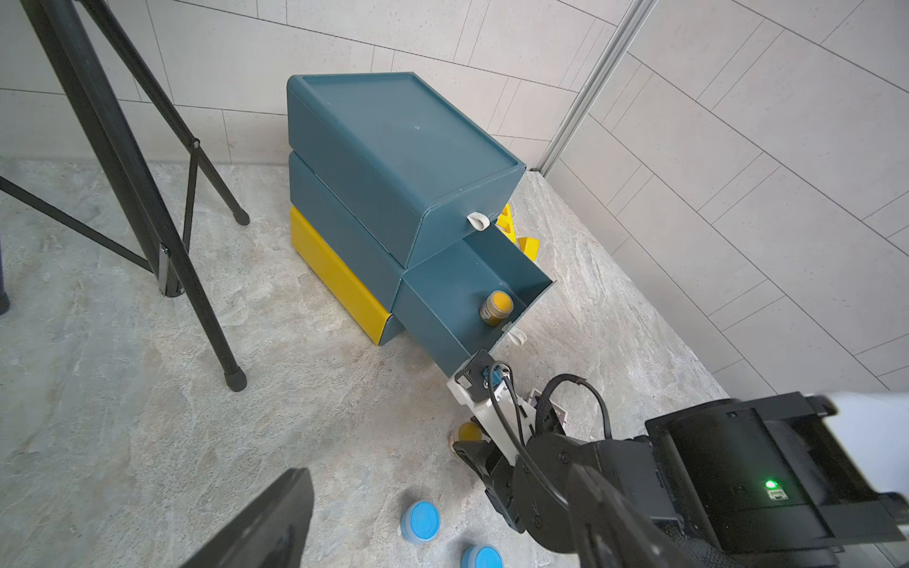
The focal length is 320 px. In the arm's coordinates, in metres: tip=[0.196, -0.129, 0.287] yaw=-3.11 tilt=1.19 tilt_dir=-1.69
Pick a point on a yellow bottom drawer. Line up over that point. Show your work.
Yellow bottom drawer: at (340, 276)
Going straight down, the gripper lands at: (342, 546)
Offset right in the image ≈ -0.057 m
Offset up in the image ≈ 0.254 m
Image right, in the arm's axes = (cos(yaw), sin(yaw)) = (cos(-3.11), sin(-3.11)) = (-1.000, -0.032)
Image up, in the arm's axes = (-sin(yaw), cos(yaw)) = (0.032, -1.000)
Move = offset right · image right + offset up · image up = -0.057 · (-1.000, -0.032) + 0.254 · (0.032, -1.000) = (0.065, -0.252) m
Goal = tip + move = (0.196, -0.129) + (0.065, -0.252) = (0.261, -0.381) m
Length of the move = √(0.065² + (-0.252)²) = 0.260 m
Lined up before the move (within 0.02 m)? 0.260 ≥ 0.02, so no
